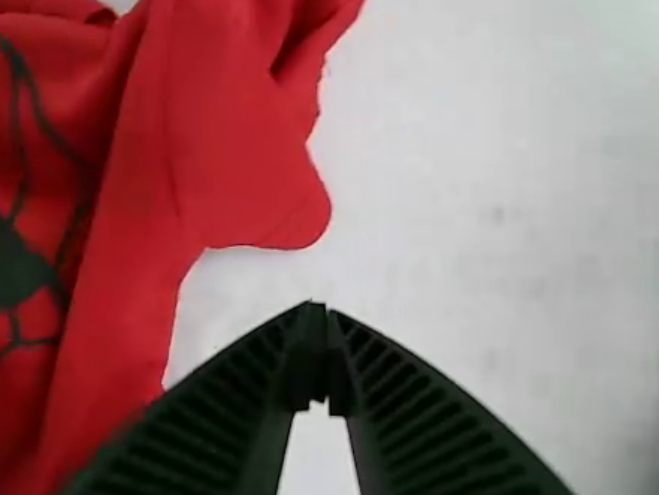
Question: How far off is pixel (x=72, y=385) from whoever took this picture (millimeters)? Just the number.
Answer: 205

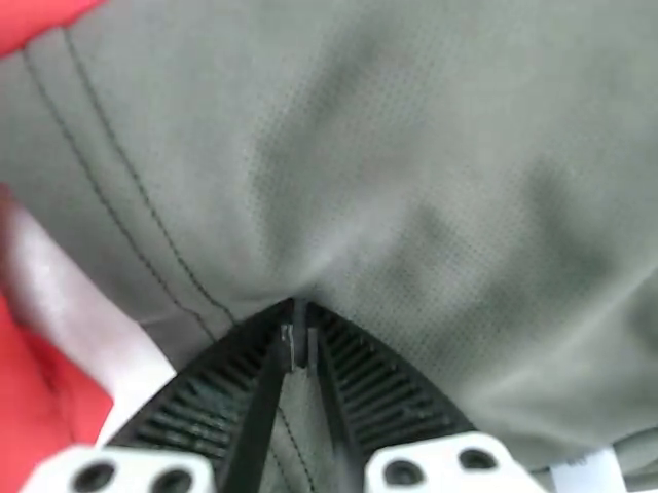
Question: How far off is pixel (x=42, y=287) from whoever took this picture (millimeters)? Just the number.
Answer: 121

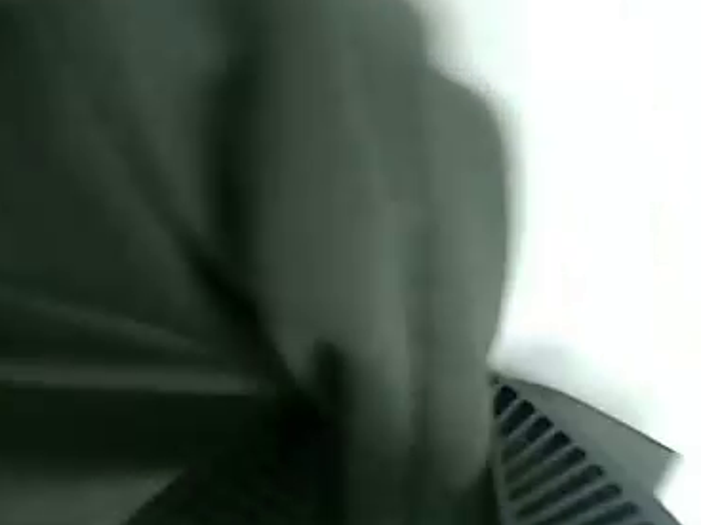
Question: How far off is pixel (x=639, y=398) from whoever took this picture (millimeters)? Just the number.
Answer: 132

